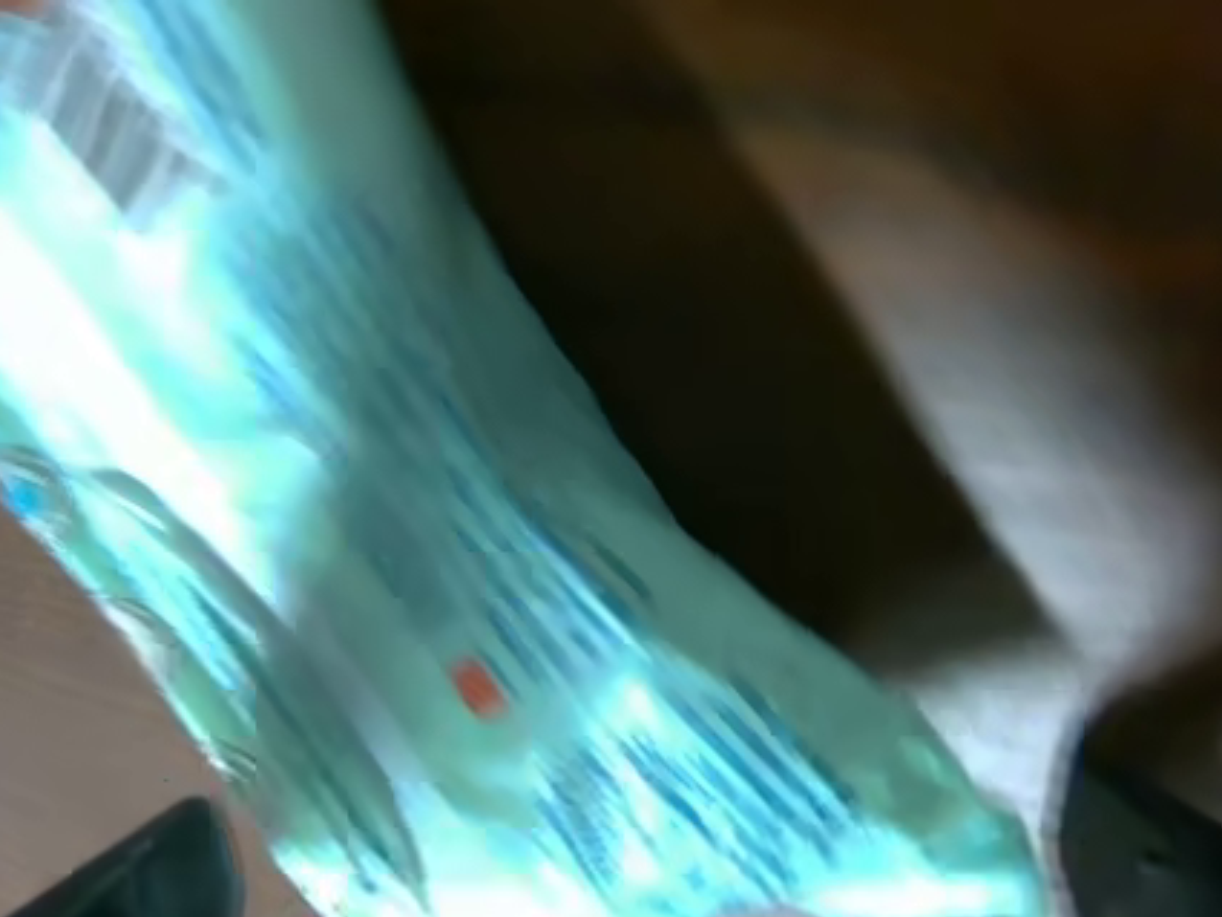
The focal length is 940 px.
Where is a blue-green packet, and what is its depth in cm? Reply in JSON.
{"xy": [426, 579], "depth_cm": 8.1}
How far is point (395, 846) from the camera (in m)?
0.09
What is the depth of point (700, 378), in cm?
9.3
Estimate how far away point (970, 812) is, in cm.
7.9
